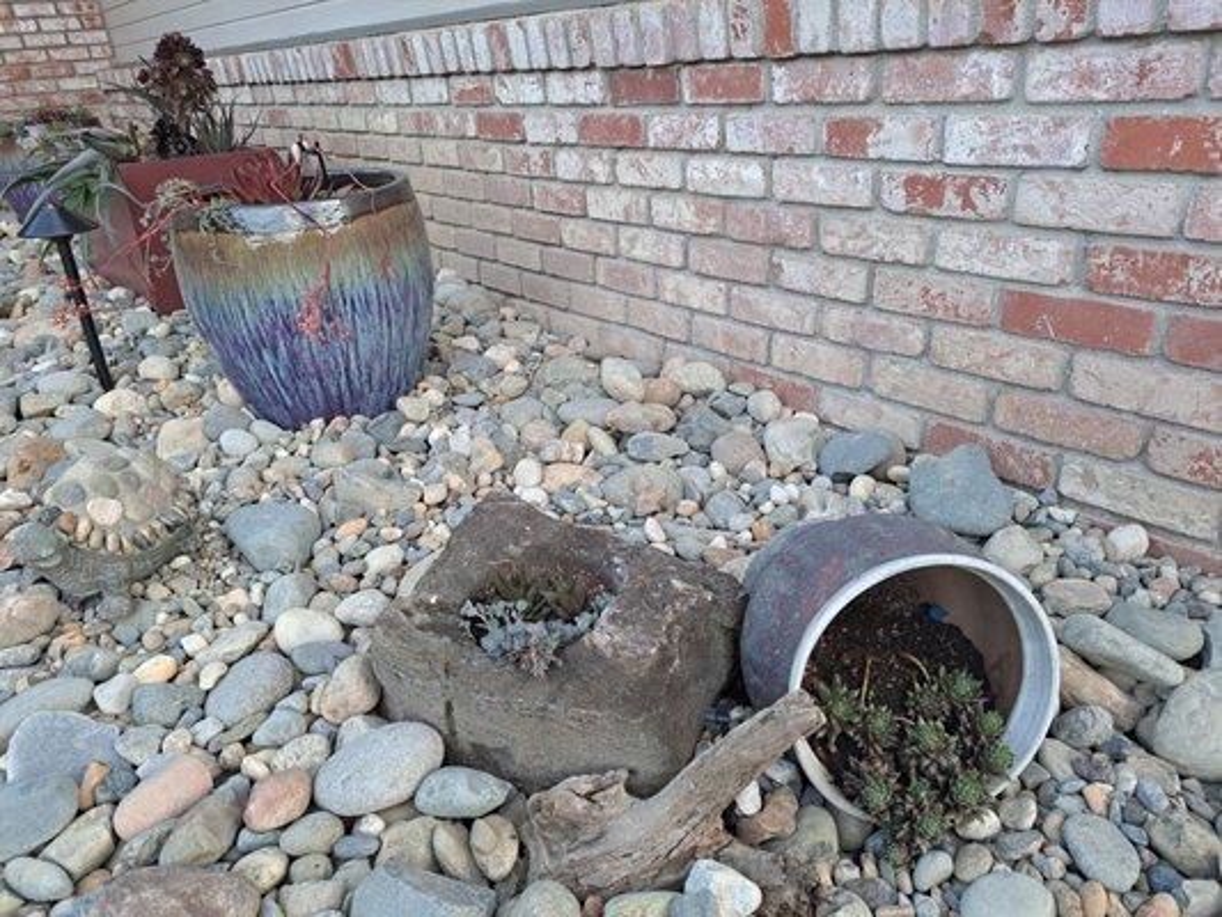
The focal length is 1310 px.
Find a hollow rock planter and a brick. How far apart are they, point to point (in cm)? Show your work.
Hollow rock planter: pixel (594, 672), depth ≈ 128.9 cm
Brick: pixel (1115, 72), depth ≈ 140.1 cm
Difference across the image ≈ 83.5 cm
Depth difference = 140.1 - 128.9 = 11.2 cm
Straight-line distance = sqrt(difference across the image^2 + depth difference^2) = sqrt(83.5^2 + 11.2^2) = 84.2 cm
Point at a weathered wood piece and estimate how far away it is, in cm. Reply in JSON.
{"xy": [661, 821], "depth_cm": 120.8}
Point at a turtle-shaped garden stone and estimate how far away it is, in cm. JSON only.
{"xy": [106, 523], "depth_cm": 158.4}
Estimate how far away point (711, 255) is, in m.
1.94
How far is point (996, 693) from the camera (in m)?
1.36
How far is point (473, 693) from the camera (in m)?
1.30
